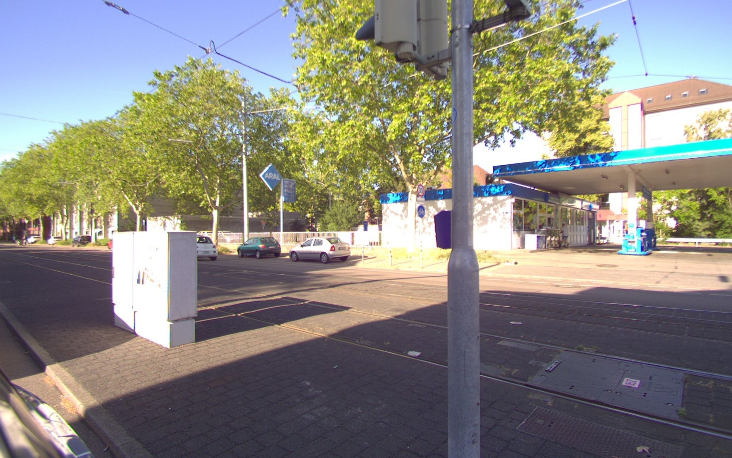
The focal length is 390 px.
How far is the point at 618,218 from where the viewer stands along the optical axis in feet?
157

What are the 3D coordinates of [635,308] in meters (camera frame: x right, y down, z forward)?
(4.78, 1.37, 6.98)

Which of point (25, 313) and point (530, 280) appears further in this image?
point (530, 280)

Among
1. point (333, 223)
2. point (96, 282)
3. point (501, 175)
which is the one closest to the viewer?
point (96, 282)

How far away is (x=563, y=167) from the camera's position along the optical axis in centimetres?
2087

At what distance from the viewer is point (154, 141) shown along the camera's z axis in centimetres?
2775

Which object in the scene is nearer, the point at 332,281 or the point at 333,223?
the point at 332,281

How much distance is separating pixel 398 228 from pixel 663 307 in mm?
21322

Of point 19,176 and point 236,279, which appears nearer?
point 236,279

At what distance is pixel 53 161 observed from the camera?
5256cm

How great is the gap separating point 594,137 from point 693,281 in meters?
43.7

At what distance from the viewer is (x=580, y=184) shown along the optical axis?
2738cm

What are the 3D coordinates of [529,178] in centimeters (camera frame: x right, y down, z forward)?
(1005, -303, 2399)

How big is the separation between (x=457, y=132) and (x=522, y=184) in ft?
88.3

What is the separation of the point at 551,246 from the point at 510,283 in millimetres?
15768

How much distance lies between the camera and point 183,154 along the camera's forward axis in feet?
104

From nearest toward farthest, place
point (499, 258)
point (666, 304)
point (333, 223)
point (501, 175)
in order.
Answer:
point (666, 304) → point (499, 258) → point (501, 175) → point (333, 223)

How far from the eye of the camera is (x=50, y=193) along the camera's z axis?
57.4m

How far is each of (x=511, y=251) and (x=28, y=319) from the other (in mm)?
20932

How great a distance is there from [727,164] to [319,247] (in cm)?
2123

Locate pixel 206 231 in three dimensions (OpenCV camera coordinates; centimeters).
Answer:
(-1957, 33, 4707)

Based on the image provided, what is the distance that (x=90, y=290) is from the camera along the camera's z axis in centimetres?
979

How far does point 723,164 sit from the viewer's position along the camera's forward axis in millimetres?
19896
